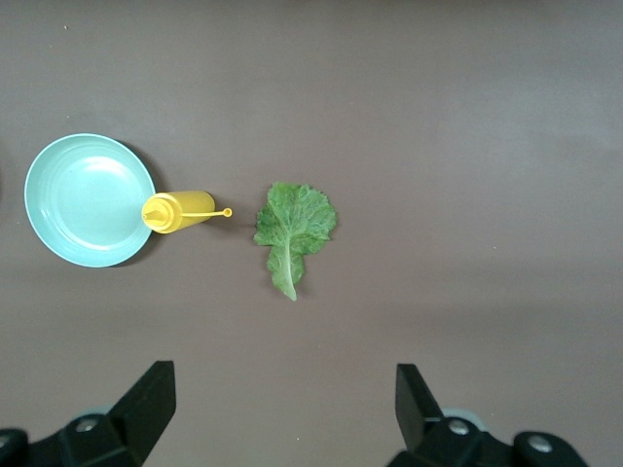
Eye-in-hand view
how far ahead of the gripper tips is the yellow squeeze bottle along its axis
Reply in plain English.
The yellow squeeze bottle is 276 millimeters ahead.
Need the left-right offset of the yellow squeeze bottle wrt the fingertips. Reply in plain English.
Something like 150 millimeters left.
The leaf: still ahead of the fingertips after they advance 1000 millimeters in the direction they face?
no
